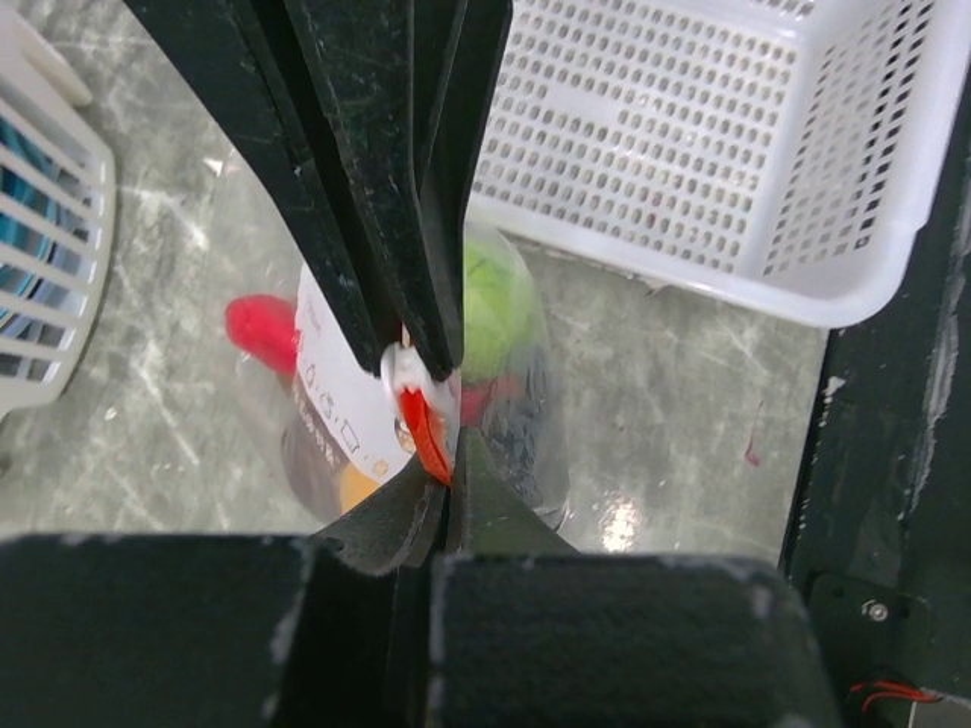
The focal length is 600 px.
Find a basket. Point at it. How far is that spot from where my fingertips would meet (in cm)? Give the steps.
Where the fingertips would meet: pixel (459, 438), depth: about 14.9 cm
Basket: pixel (58, 167), depth: about 33.2 cm
Forward = object depth - fingertip depth = 33.2 - 14.9 = 18.3 cm
Right of the fingertips: about -23.5 cm
Down from the fingertips: about -13.1 cm
Straight-line distance = sqrt(forward^2 + right^2 + down^2) = sqrt(18.3^2 + (-23.5)^2 + (-13.1)^2) = 32.5 cm
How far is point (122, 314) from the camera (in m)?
0.386
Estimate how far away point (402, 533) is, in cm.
8.2
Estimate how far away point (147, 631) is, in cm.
3.1
